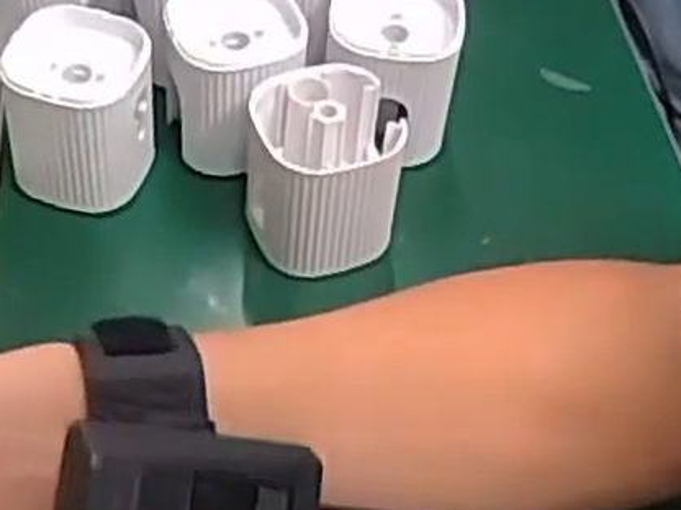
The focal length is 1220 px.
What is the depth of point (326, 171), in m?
0.452
